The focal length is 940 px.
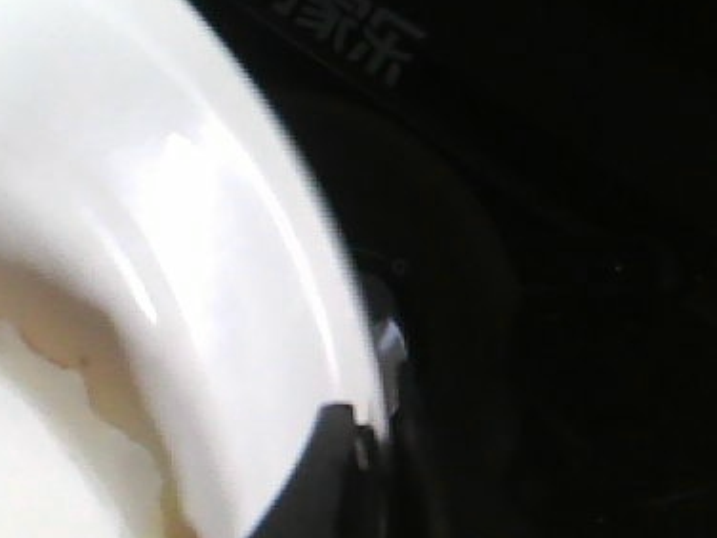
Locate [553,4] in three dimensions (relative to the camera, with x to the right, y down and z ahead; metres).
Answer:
(0.043, -0.058, 0.205)

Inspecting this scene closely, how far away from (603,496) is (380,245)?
0.073 meters

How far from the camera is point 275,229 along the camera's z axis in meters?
0.111

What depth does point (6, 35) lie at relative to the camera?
121mm

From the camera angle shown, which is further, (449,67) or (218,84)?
(449,67)

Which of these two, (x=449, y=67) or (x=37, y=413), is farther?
(x=449, y=67)

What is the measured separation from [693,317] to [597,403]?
0.028 metres

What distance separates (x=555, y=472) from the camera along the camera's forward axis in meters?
0.209

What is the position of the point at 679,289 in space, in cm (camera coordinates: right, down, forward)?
(6.9, 0.4, 20.3)

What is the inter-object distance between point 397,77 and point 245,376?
11.1 centimetres

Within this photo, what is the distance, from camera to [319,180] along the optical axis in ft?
0.663

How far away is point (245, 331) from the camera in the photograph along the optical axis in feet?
0.388

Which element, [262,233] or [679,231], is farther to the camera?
[679,231]

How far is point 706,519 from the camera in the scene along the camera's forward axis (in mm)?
202

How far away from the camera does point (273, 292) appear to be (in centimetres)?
11.3

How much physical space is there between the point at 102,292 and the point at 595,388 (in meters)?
0.120

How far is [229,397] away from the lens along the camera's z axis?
122 mm

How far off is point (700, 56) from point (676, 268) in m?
0.046

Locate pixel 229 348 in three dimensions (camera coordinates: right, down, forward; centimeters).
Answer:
(-1.6, 1.0, 12.0)

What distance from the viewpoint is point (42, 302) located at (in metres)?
0.130
